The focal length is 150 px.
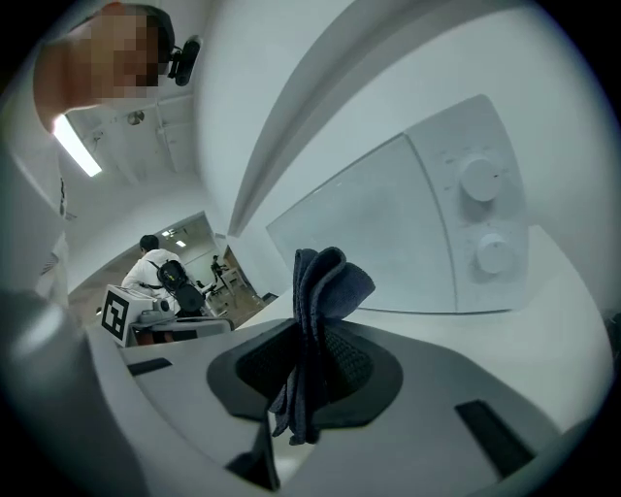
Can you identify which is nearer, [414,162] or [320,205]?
[414,162]

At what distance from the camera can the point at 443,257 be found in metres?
0.136

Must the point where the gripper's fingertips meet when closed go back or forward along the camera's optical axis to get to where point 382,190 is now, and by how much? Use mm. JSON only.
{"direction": "forward", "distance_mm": 49}

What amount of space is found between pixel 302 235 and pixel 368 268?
142 millimetres

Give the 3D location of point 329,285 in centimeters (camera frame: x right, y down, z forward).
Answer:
(1.4, 2.9, 10.4)

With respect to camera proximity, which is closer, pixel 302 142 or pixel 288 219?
pixel 288 219

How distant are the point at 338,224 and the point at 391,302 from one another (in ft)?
0.515

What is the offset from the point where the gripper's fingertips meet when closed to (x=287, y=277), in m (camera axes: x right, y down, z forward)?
(-0.250, 0.324, 1.593)

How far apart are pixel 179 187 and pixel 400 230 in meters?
3.468

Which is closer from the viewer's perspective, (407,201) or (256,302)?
(407,201)

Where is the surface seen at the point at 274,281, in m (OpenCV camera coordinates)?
(-0.553, 0.560, 2.229)

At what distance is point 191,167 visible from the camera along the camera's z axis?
231.5 cm

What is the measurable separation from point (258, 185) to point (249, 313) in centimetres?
233.2

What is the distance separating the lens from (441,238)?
131mm

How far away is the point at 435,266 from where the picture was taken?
148 millimetres

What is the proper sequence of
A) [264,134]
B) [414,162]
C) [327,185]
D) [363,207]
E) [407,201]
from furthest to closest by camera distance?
[264,134] > [327,185] > [363,207] > [407,201] > [414,162]

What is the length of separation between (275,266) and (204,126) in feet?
6.114

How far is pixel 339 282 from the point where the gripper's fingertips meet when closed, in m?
0.038

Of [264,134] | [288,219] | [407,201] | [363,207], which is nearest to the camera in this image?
[407,201]

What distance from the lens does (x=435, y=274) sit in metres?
0.151

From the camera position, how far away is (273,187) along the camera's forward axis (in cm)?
105.7

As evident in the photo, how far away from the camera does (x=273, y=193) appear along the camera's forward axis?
42.86 inches

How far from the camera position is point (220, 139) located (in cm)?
97.0

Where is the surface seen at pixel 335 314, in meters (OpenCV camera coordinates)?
(0.019, 0.052, 0.103)

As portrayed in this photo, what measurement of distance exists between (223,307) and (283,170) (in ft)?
13.287

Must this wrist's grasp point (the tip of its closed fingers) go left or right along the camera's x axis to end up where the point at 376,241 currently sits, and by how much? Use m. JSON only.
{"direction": "right", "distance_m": 0.100}

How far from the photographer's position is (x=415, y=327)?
0.609 ft
